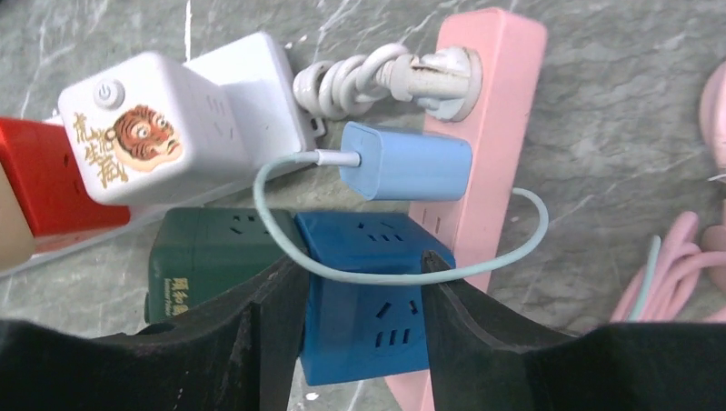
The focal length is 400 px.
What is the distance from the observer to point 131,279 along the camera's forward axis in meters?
0.28

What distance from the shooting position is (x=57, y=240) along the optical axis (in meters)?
0.20

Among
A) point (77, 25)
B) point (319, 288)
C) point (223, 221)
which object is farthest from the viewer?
point (77, 25)

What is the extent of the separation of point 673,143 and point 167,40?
32.5cm

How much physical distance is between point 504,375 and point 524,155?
8.25 inches

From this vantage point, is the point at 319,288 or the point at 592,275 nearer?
the point at 319,288

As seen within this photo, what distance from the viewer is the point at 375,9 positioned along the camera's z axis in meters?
0.25

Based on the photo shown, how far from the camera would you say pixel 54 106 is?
0.28 metres

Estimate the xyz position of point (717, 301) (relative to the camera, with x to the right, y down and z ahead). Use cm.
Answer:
(20.6, 5.6, 21.9)

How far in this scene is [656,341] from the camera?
0.03 meters

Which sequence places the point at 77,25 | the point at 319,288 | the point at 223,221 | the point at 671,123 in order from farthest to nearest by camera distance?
1. the point at 77,25
2. the point at 671,123
3. the point at 223,221
4. the point at 319,288

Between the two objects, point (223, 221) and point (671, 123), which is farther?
point (671, 123)

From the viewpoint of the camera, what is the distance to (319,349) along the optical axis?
14.8 cm

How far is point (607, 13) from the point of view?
22.6 centimetres

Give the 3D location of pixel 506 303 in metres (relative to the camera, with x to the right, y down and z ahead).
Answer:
(0.088, 0.060, 0.237)

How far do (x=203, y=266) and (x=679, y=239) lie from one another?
230 mm

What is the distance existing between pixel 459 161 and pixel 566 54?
13.1 centimetres

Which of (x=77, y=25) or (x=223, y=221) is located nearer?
(x=223, y=221)

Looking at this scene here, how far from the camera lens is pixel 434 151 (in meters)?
0.16

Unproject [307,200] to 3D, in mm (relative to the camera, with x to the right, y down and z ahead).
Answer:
(-35, -3, 255)

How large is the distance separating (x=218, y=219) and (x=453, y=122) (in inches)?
4.34

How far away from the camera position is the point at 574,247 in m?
0.23

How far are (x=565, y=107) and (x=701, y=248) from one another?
11.3cm
